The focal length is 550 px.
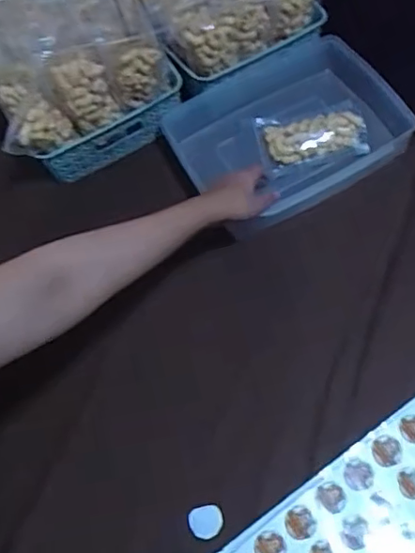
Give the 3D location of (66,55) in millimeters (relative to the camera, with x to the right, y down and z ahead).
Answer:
(-172, -271, 690)

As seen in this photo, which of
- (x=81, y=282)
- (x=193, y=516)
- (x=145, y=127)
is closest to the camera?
(x=81, y=282)

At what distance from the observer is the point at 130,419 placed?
639mm

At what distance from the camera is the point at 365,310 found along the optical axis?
0.646 meters

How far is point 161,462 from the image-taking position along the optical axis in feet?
2.111

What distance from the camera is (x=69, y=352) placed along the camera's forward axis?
0.618 metres

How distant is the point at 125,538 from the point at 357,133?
584 mm

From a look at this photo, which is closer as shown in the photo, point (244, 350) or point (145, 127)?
point (244, 350)

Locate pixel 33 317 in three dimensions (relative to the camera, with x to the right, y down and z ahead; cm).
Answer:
(-13.3, 3.1, 44.0)

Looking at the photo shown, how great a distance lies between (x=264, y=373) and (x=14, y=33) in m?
0.554

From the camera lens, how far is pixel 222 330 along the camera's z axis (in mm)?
616

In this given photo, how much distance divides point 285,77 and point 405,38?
221 mm

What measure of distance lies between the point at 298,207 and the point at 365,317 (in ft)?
0.563

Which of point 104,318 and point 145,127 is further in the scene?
point 145,127

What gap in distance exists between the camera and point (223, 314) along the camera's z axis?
2.059 ft

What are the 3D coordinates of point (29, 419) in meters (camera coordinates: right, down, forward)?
(-0.193, 0.156, 0.631)

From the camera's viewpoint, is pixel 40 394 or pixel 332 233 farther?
pixel 332 233

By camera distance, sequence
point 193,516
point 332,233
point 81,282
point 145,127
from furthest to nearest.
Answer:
point 145,127, point 332,233, point 193,516, point 81,282

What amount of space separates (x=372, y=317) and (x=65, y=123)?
0.465m

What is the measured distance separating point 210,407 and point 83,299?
0.244m

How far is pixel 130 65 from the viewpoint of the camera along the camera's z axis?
686mm

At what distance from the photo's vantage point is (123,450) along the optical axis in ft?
2.109

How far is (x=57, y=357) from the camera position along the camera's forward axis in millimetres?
619
